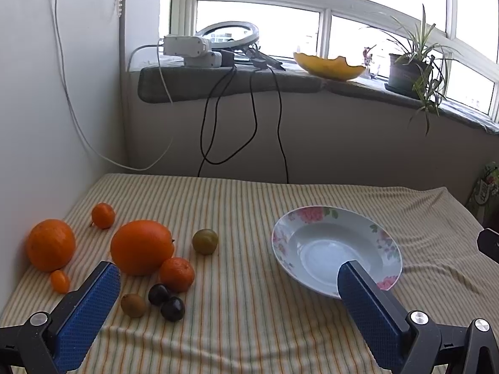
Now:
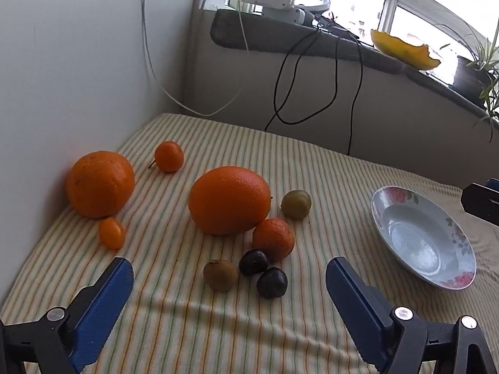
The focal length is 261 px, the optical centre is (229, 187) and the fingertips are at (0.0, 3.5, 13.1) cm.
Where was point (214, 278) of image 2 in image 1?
[128, 308]
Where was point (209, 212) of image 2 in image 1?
[122, 259]
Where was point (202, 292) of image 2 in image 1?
[122, 319]
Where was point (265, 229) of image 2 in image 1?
[165, 267]
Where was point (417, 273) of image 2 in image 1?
[315, 290]
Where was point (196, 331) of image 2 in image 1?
[116, 347]
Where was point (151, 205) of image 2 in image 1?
[90, 257]
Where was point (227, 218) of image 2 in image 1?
[135, 262]
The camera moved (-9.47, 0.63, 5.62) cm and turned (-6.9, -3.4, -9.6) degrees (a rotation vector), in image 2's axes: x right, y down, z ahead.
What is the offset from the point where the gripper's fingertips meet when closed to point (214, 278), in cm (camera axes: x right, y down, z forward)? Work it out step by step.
Match in image 1: (128, 308)
Lens distortion: too large to triangulate
Depth by eye ≈ 18.9 cm
Right of the camera ≈ -1.1 cm
Down from the camera ≈ 6.9 cm
From the fingertips = (right, down, depth) − fingertips = (-1.1, 6.9, 18.9) − (0.0, 3.5, 13.1) = (-1.1, 3.4, 5.8) cm
Between the fingers? no
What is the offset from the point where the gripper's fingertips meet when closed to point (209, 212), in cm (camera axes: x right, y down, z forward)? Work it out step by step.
Match in image 1: (122, 259)
Lens distortion: too large to triangulate
Depth by eye ≈ 22.2 cm
Right of the camera = (x − centre x) × depth ÷ focal length = (209 − 229) × 22.2 ÷ 261 = -1.7 cm
Down from the camera = (y − centre y) × depth ÷ focal length = (212 − 187) × 22.2 ÷ 261 = 2.1 cm
From the fingertips = (right, down, depth) − fingertips = (-1.7, 2.1, 22.2) − (0.0, 3.5, 13.1) = (-1.7, -1.4, 9.1) cm
Between the fingers? no
